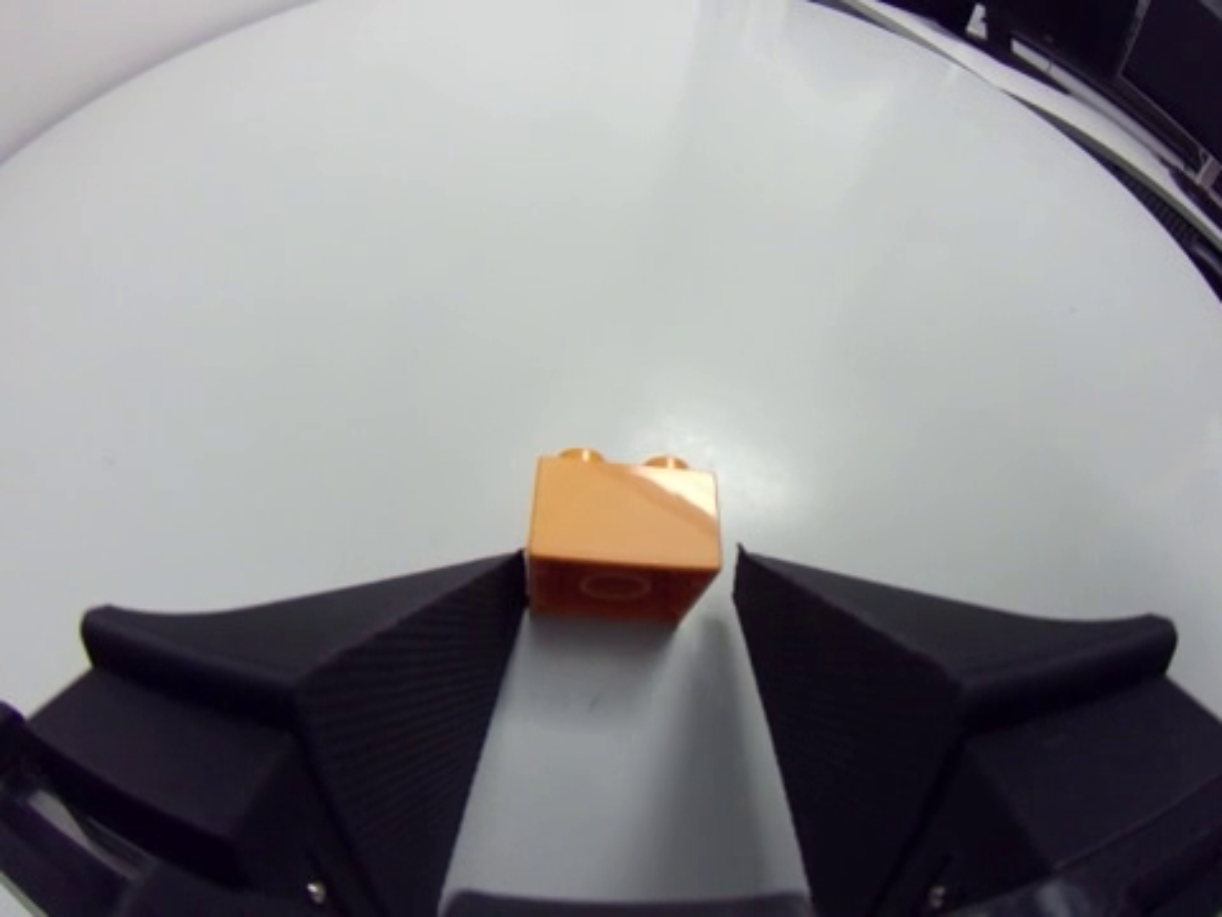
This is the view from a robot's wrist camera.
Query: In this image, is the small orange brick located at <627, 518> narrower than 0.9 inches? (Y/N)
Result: N
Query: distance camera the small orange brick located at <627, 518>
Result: 4.6 inches
